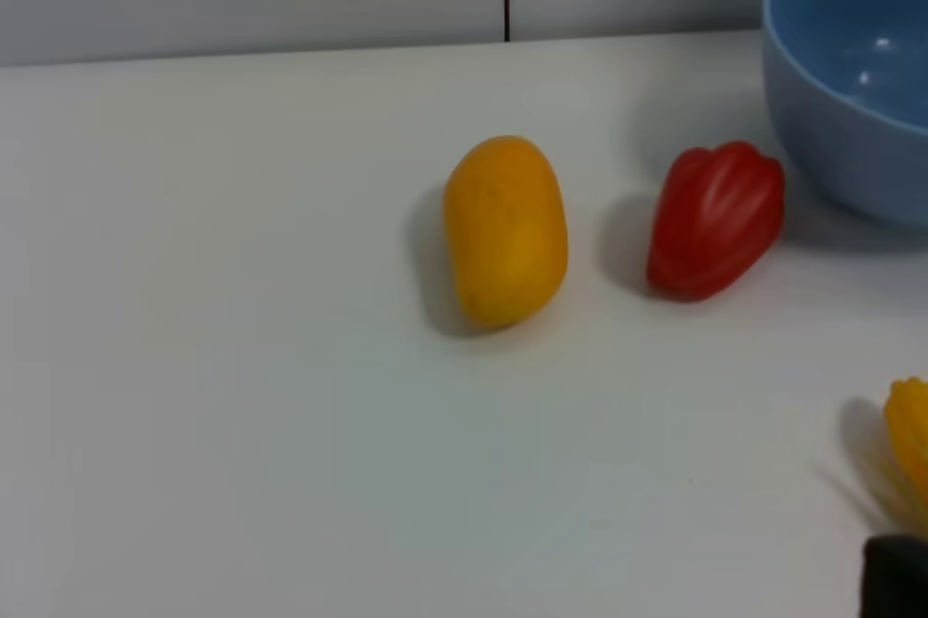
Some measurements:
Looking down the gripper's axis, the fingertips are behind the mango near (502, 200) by 298 mm.
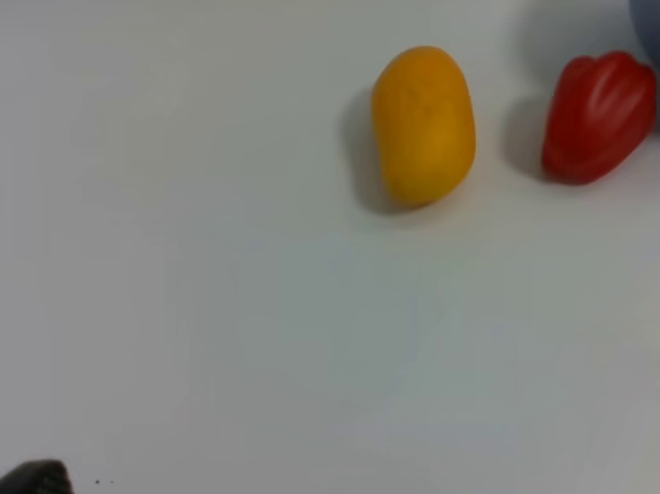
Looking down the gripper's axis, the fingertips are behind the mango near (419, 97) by 300 mm.
